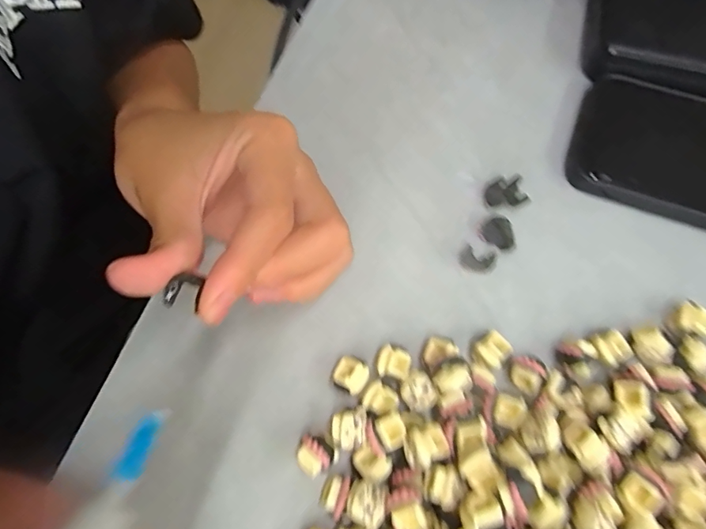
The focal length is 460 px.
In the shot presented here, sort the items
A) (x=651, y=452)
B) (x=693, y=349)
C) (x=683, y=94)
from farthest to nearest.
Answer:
(x=683, y=94), (x=693, y=349), (x=651, y=452)

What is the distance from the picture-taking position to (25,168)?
23.8 cm

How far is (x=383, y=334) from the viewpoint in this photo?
0.706ft

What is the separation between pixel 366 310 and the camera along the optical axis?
0.220 metres

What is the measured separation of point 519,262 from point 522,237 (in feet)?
0.044

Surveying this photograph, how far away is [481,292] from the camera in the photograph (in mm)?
224

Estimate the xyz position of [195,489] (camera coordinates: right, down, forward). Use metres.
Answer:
(-0.065, 0.094, 0.189)

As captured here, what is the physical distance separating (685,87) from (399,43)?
16.4cm

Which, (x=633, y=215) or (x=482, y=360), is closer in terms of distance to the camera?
(x=482, y=360)

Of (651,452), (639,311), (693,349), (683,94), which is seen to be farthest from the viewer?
(683,94)

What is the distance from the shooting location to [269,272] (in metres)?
0.167

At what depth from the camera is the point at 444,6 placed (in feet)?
0.974

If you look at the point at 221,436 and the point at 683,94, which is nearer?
the point at 221,436

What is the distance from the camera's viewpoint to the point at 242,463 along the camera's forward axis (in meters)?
0.195

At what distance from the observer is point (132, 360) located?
0.213 meters

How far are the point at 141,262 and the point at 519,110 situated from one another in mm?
221

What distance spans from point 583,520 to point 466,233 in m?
0.135

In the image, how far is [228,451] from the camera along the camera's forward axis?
0.197 m

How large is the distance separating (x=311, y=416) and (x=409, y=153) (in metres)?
0.149

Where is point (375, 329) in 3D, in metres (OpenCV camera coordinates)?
(0.011, 0.031, 0.216)

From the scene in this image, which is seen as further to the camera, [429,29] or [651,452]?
[429,29]

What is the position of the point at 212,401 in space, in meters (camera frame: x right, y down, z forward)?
(-0.063, 0.062, 0.206)
